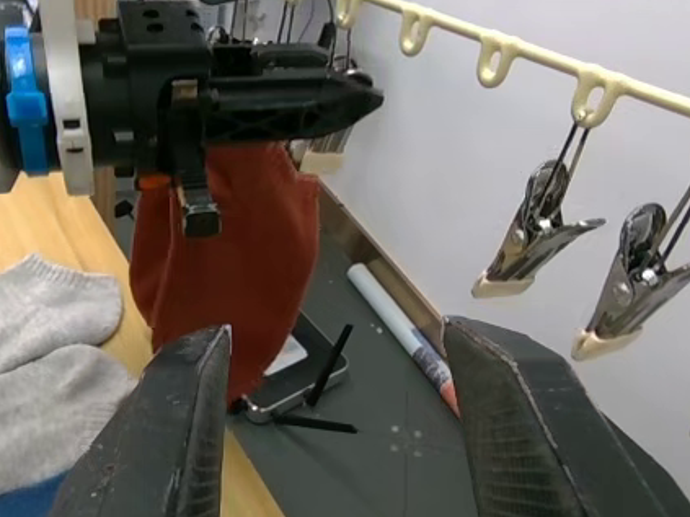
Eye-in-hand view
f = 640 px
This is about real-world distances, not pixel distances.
The Euclidean distance from the point at (7, 281) to the point at (539, 393) measures 16.0 inches.
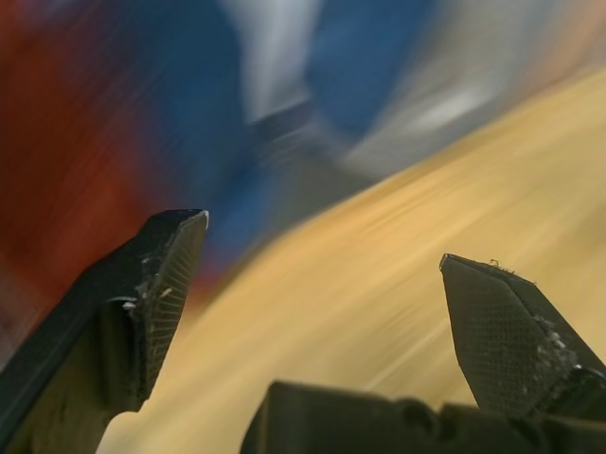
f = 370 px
The Euclidean distance from the point at (420, 195) to the point at (535, 290) measures 7.2 inches.
